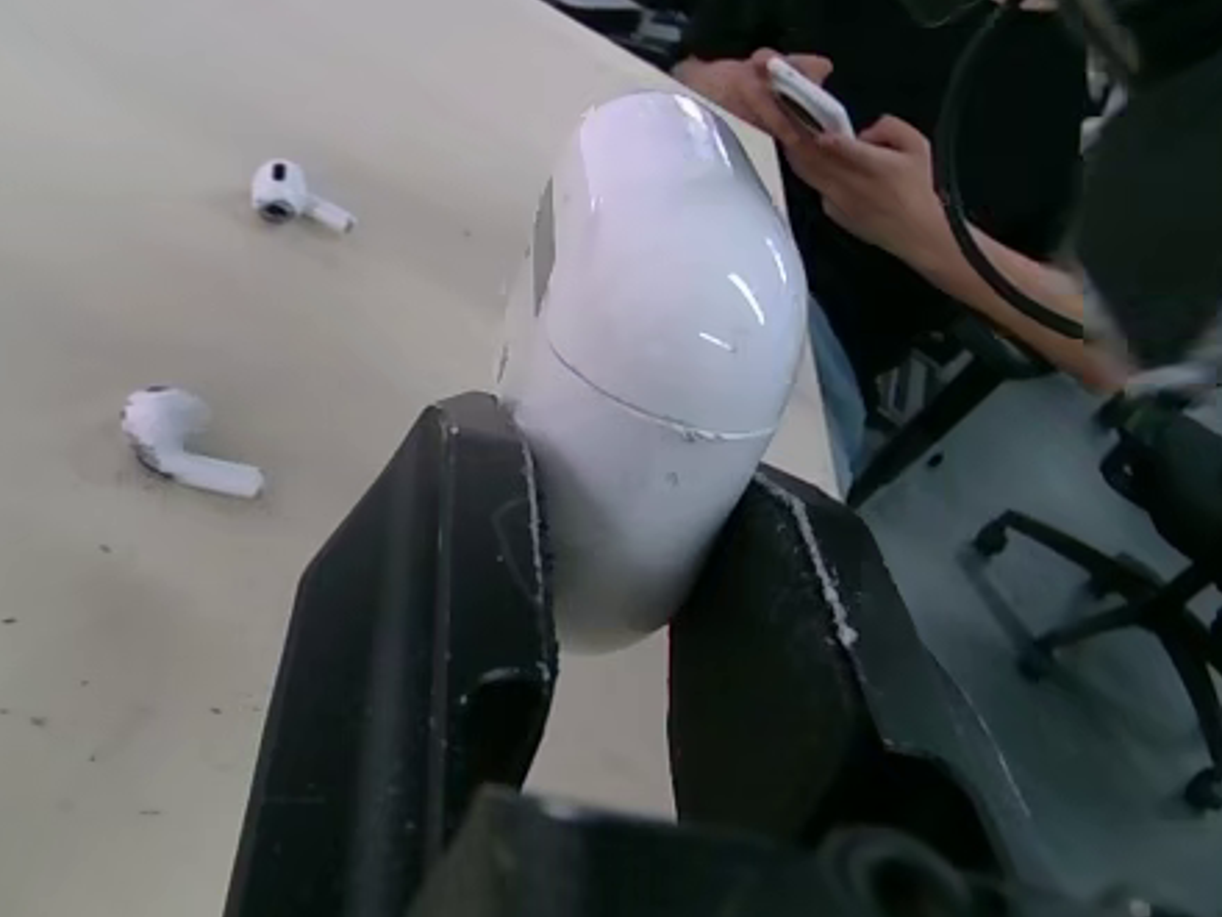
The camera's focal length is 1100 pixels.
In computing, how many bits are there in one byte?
Eight bits.
How much length does the earbud case at x=651, y=357 have? Round it. Say it as you would aloud.
Four centimetres.
I need the width of the earbud case at x=651, y=357. Round it. Say it as you would aloud.
Two centimetres.
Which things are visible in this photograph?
The photograph shows two white earbuds on a table, a glossy white case, black gripper jaws, a person using a phone, and part of a wheeled chair.
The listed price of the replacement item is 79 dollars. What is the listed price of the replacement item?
79 dollars.
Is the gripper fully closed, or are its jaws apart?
Partly open, around an object.
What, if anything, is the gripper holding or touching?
A glossy white earbud case.
what depth is the earbud case at x=651, y=357 at
Round it. Say it as you would aloud.
Eight centimetres.
